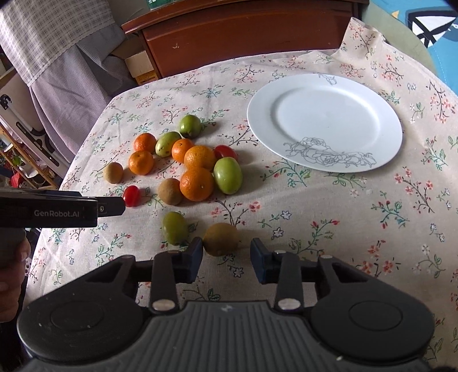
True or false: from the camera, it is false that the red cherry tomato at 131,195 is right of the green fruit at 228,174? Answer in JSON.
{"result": "true"}
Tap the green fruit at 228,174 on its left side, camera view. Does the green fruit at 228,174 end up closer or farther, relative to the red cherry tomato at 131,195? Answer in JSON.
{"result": "farther"}
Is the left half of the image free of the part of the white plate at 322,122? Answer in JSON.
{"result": "yes"}
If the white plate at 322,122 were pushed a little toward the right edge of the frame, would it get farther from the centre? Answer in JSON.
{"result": "yes"}
